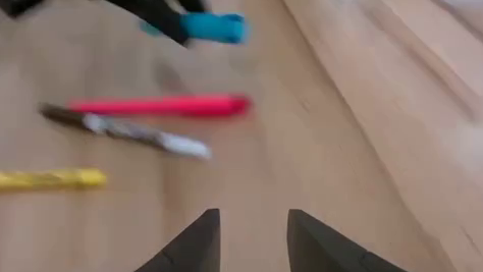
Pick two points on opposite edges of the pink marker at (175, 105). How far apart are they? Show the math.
Actual size ≈ 13.7 cm
Endpoints: (70, 105), (248, 105)
Apparent size = 248 - 70 = 178 px
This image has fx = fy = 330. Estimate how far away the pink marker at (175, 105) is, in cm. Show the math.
Distance = focal length · actual size / apparent size = 330 · 13.7 / 178 = 25.4 cm
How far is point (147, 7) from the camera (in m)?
0.224
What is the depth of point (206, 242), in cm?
7.9
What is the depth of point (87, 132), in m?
0.237
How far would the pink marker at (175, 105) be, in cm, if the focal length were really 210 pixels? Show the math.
Distance = focal length · actual size / apparent size = 210 · 13.7 / 178 = 16.2 cm
